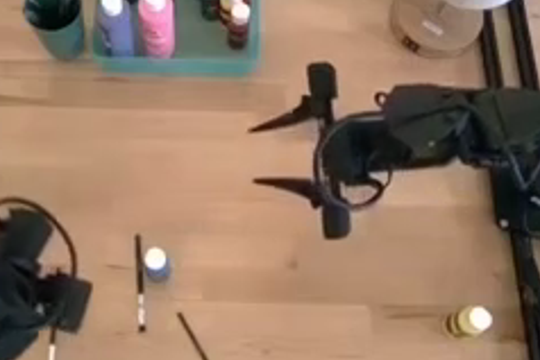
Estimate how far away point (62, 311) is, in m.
0.756
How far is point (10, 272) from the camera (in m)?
0.760
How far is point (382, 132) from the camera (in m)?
0.752
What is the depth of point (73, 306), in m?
0.754
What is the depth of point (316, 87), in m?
0.766
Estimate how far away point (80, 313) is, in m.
0.759
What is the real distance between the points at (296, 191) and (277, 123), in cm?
7.6
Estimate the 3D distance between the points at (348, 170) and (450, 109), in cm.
11.2
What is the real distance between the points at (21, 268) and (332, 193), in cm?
34.5
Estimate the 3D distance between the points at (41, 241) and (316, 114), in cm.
33.2
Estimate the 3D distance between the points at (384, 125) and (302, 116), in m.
0.085
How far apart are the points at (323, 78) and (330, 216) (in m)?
0.145
